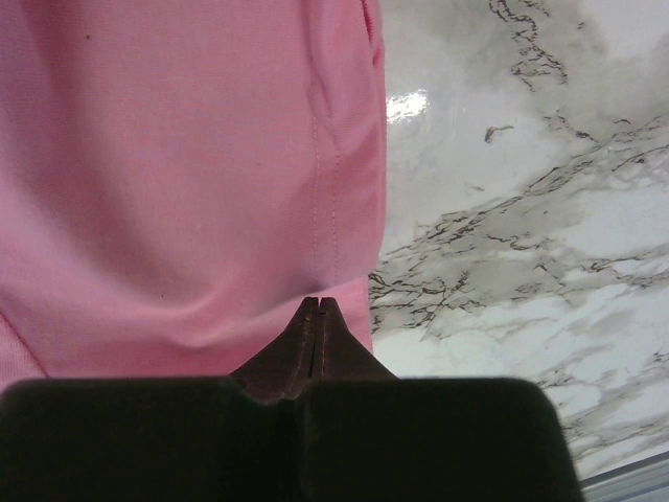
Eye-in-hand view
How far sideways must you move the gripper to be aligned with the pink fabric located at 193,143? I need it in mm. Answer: 35 millimetres to the left.
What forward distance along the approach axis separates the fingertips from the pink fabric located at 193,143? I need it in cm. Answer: It's 2.0 centimetres.
